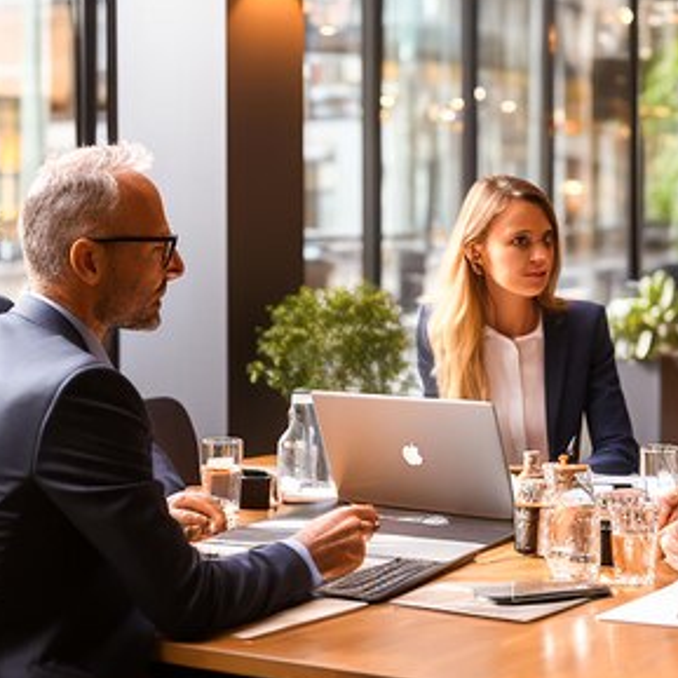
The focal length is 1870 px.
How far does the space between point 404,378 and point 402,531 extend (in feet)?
10.9

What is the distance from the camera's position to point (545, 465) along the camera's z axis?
11.6 ft

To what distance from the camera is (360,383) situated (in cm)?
654

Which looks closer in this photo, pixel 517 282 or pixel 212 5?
pixel 517 282

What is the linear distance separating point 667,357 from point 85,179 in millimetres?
5533

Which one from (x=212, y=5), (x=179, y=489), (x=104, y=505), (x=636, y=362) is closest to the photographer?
(x=104, y=505)

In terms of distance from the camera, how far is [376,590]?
9.69 ft

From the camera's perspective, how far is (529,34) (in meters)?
9.42

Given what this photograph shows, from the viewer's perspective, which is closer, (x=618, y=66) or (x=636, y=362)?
(x=636, y=362)

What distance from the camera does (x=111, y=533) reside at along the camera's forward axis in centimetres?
259

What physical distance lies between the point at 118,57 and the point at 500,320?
10.1 ft

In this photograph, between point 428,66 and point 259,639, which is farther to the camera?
point 428,66

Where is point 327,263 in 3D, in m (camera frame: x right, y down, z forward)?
(-0.05, -0.34, 8.40)

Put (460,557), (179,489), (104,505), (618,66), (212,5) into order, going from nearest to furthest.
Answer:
(104,505) → (460,557) → (179,489) → (212,5) → (618,66)

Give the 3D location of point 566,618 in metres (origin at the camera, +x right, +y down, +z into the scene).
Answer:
(0.34, 0.42, 2.79)

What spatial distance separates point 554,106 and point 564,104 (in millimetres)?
72

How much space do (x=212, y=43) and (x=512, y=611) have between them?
433cm

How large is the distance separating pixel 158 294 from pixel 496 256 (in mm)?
1551

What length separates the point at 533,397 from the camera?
4.45 metres

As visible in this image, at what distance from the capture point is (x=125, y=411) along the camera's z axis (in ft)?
8.74

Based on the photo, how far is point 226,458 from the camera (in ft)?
12.0

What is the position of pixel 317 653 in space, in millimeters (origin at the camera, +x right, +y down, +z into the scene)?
(-29, 433, 2566)

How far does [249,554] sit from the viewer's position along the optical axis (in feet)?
9.20
